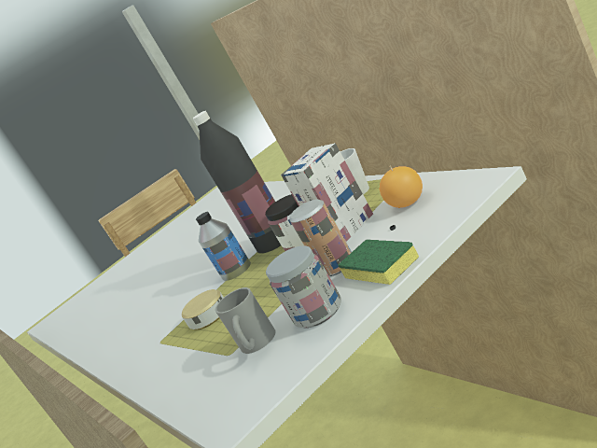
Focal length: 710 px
Judging from the image, how far is the mug at (245, 320) from the can at (320, 234), in centimetres?
Answer: approximately 20 cm
Judging from the image, how far is the sponge at (379, 260) from the bottle at (222, 247), in centimetres?
Answer: approximately 41 cm
Judging from the image, how far is pixel (222, 30) from pixel (591, 157), in centimetres?
Answer: approximately 114 cm
Judging from the image, how far is pixel (481, 306) from pixel (461, 446), in centimetres?
Answer: approximately 43 cm
Judging from the image, how far is pixel (223, 244) from pixel (181, 433), in centimetres?
Answer: approximately 47 cm
Tell me the distance from the viewpoint to pixel (591, 157). Answer in centimetres.
Answer: approximately 144 cm
